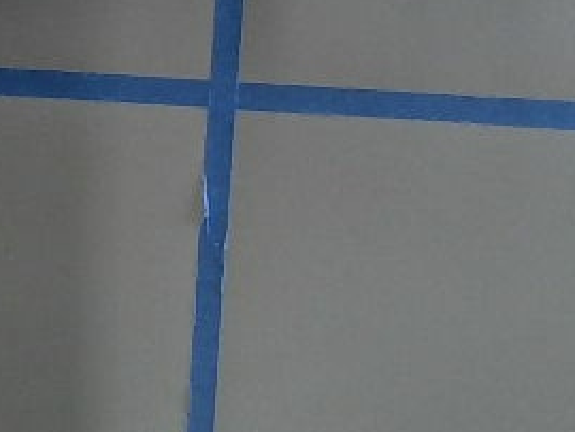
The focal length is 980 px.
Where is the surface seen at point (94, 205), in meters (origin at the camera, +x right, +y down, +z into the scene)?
(-0.069, -0.004, 0.348)

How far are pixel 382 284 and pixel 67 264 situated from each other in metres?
0.113

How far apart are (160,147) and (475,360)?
5.36 inches

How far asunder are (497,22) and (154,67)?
0.122 m

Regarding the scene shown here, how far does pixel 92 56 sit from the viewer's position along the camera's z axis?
0.343 meters

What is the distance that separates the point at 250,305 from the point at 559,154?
0.122m

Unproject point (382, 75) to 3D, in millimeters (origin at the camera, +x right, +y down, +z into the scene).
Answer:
(33, -50, 351)

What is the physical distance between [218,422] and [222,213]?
0.076 metres

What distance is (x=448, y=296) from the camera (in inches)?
14.22

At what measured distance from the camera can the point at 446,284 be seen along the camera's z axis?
0.361m

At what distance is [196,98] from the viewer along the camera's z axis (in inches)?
13.65

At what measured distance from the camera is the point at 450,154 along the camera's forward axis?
35.6 centimetres

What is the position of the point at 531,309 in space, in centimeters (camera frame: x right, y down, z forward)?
(8.6, 3.3, 36.4)

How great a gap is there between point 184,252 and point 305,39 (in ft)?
0.287

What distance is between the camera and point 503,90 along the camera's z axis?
355 mm

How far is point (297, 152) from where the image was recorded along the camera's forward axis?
0.352 meters

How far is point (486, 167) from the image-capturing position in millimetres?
357

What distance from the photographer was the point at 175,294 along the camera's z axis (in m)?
0.354
